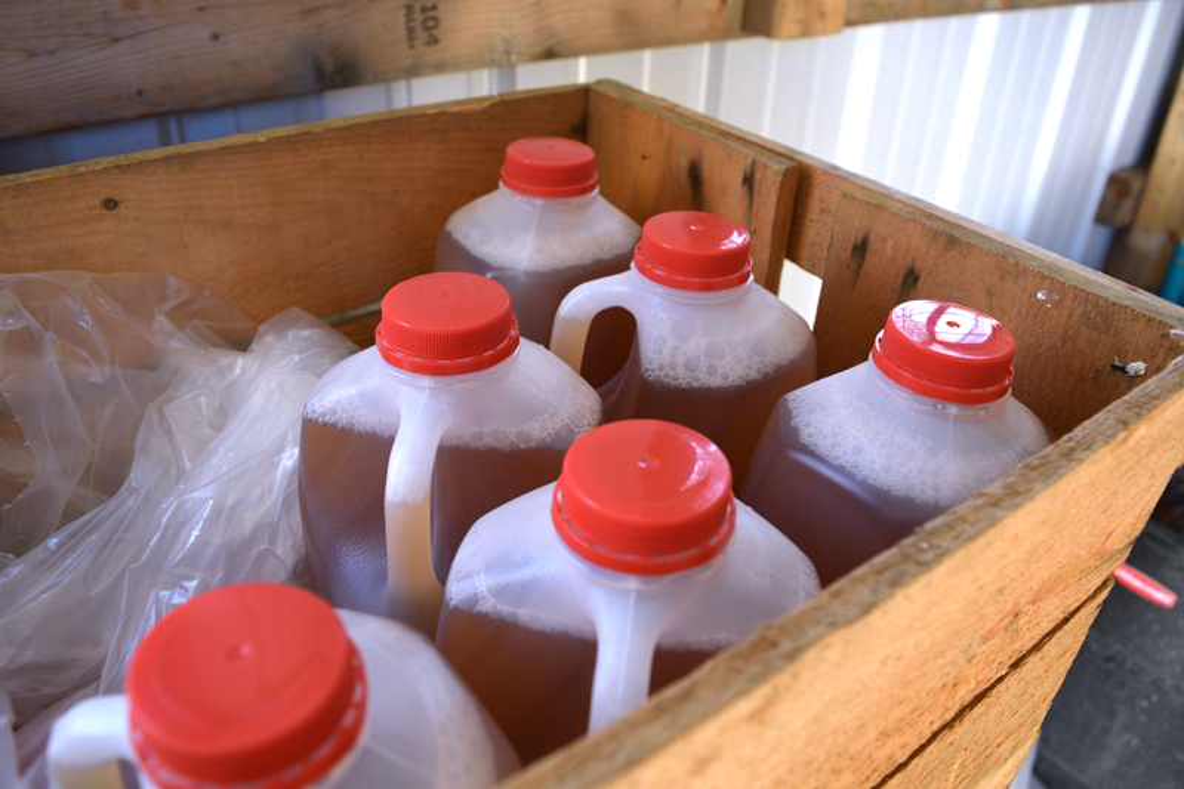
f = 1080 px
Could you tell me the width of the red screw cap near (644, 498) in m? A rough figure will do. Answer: 0.04 m
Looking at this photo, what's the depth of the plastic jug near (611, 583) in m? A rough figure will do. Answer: 0.26 m
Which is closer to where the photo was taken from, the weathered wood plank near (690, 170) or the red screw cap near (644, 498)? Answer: The red screw cap
